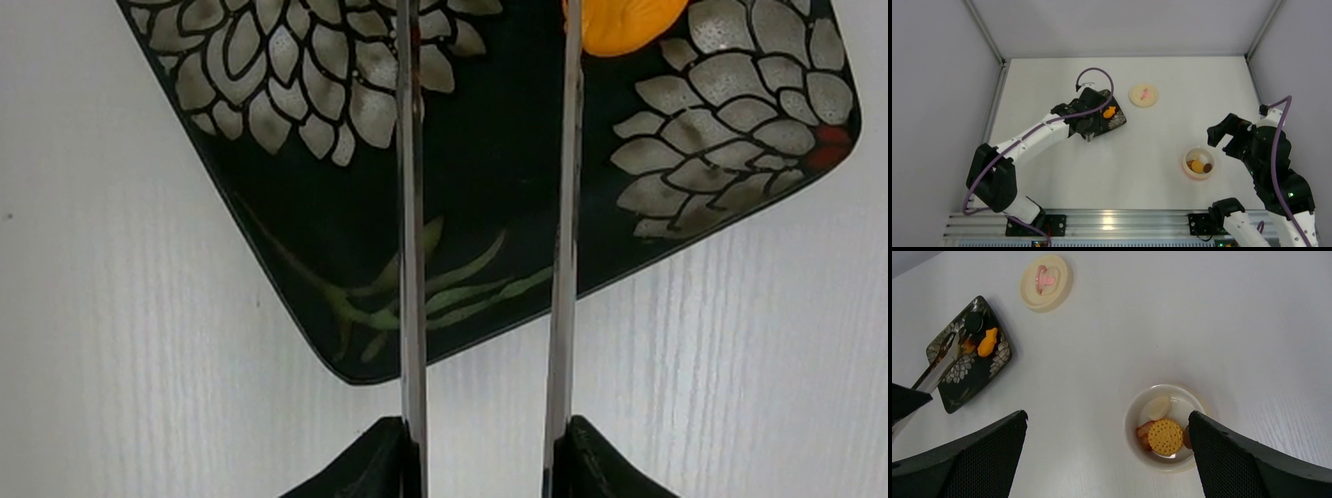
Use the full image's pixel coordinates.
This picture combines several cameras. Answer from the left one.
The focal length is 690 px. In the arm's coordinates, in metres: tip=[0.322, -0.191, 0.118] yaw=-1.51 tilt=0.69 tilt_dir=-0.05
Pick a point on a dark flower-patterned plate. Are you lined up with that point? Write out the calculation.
Dark flower-patterned plate: at (487, 186)
Spot straight below the gripper: (463, 360)
Error right in the picture: about 0.009 m
Error up in the picture: about 0.056 m
Picture right, in the arm's axes = (cos(yaw), sin(yaw)) = (cos(-1.51), sin(-1.51)) = (0.061, -0.998)
Picture up, in the arm's axes = (-sin(yaw), cos(yaw)) = (0.998, 0.061)
Move = error right * picture right + error up * picture up = 0.009 * (0.061, -0.998) + 0.056 * (0.998, 0.061) = (0.056, -0.006) m
New position = tip + move = (0.322, -0.191) + (0.056, -0.006) = (0.378, -0.197) m
Distance to move = sqrt(0.056^2 + (-0.006)^2) = 0.056 m
Lined up (within 0.02 m)? 0.056 >= 0.02, so no
